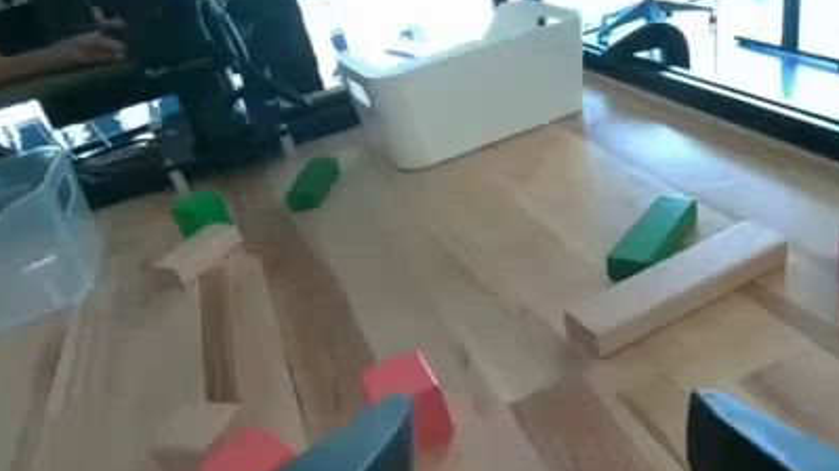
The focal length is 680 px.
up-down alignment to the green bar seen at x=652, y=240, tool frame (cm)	5 down
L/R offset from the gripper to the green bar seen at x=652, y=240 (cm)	8 right
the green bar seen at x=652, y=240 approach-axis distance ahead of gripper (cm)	27
